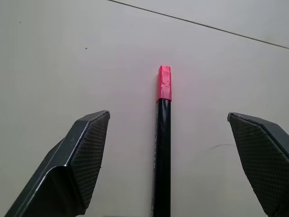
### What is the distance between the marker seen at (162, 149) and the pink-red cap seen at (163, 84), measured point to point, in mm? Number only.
50

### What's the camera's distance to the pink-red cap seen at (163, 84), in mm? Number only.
137

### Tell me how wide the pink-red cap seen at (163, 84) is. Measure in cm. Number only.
1.1

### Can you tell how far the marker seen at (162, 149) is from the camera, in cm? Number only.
11.6

